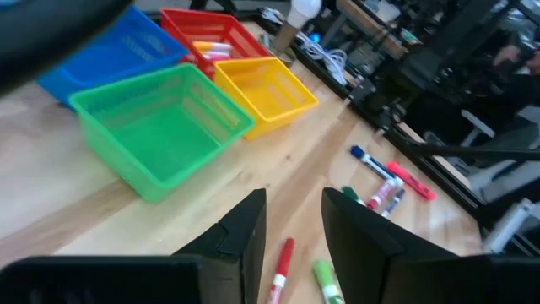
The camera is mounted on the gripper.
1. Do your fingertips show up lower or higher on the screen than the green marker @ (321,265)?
higher
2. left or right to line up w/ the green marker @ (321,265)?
right
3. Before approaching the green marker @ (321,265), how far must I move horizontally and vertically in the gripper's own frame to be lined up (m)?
0.045 to the right, then 0.165 down
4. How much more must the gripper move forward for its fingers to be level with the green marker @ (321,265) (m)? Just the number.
0.149
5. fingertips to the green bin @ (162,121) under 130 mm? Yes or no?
no
